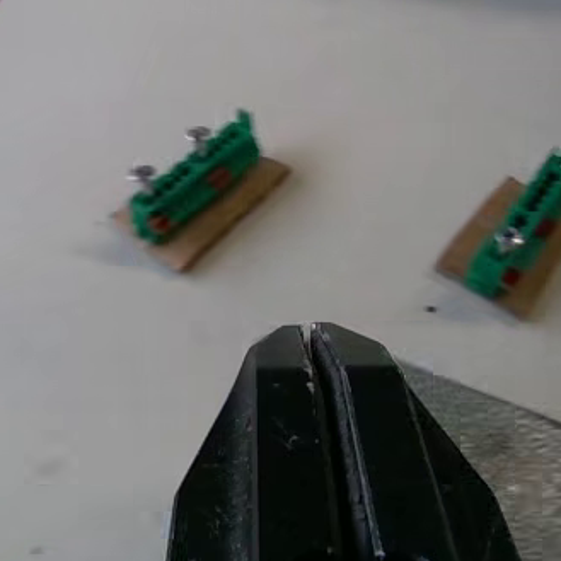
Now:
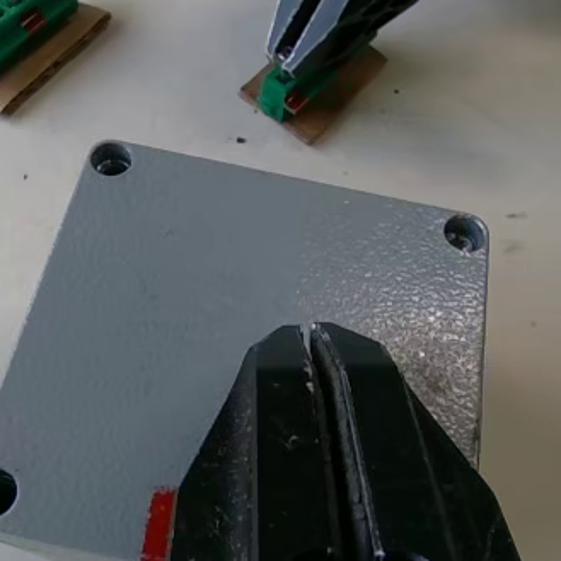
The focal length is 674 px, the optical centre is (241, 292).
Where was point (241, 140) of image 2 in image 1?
[431, 309]
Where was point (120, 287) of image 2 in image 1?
hidden
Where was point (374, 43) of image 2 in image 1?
out of view
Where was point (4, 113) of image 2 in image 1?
[183, 270]
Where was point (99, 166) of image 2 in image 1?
hidden
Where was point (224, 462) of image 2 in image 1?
on the gripper
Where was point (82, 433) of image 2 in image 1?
out of view
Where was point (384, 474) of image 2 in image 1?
on the gripper
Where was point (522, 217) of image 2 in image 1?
out of view
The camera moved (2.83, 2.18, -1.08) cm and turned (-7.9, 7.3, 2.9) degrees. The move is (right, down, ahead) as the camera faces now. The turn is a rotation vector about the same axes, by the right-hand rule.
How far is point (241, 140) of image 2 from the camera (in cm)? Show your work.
Match in image 1: (431, 309)
Lens distortion: small
Without the rotation = (431, 309) rotated by (7.9, -7.3, -2.9) degrees = (340, 209)
Parallax in x = 340 − 241 = 99 px
Pixels from centre = 340 − 241 = 99 px
Depth = (focal length × move right − pixels from centre × move ahead) ÷ parallax = (674 × 2.83 − 99 × (-1.08)) ÷ 99 = (1907.42 − (-106.92)) ÷ 99 = 2014.34 ÷ 99 = 20.3 cm
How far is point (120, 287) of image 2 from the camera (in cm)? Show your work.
Match in image 1: hidden, so can't triangulate
Depth by eye ≈ 11.0 cm
